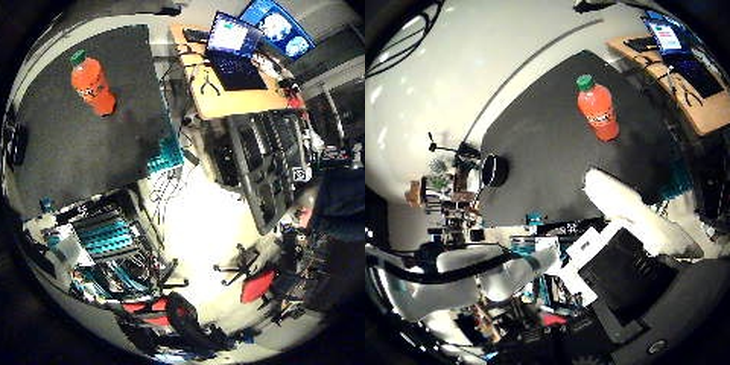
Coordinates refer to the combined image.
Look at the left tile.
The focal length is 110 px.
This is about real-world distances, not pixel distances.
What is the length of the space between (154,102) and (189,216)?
1.19 m

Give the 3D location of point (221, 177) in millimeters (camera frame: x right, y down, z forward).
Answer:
(360, -42, 1040)

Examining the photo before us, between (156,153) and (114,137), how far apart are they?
13.3 cm

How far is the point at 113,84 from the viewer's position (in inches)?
10.95

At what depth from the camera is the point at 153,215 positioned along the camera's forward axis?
1.17 meters

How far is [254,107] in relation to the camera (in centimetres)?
40.4

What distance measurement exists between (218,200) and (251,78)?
1.26 m

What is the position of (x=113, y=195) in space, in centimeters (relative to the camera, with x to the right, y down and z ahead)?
(-47.0, 10.4, 74.9)

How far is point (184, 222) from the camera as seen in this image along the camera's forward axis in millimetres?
1301

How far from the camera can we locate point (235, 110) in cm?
38.0

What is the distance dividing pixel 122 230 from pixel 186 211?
93.9 centimetres

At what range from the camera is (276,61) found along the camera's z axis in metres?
0.47

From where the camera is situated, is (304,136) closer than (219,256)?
Yes

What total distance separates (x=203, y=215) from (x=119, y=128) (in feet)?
4.08

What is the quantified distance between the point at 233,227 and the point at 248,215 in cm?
29.3

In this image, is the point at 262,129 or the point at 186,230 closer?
the point at 262,129

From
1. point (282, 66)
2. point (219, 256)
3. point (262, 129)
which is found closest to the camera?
point (262, 129)

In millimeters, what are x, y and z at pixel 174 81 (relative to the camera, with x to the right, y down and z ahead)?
(-149, -1084, 963)

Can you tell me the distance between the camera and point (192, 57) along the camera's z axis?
0.32 m

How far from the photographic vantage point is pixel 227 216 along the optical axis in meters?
1.42

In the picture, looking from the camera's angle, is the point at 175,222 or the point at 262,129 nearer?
the point at 262,129

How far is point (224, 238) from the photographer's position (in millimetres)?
1446

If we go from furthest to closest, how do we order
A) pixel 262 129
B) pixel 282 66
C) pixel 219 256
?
pixel 219 256, pixel 282 66, pixel 262 129
